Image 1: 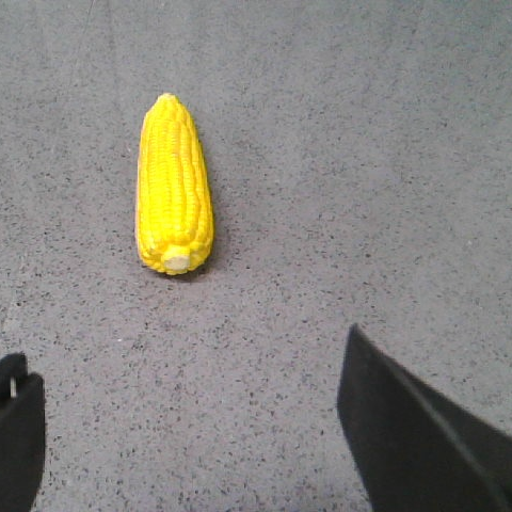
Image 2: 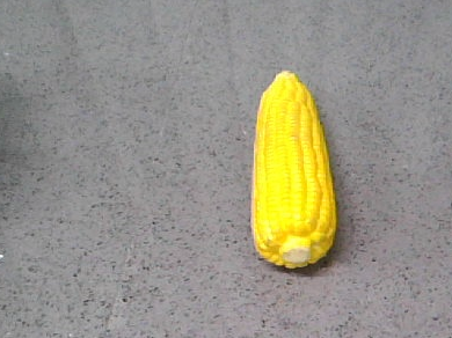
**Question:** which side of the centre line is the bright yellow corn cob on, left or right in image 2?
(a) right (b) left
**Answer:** (a) right

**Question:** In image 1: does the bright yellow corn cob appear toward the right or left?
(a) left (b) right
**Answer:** (a) left

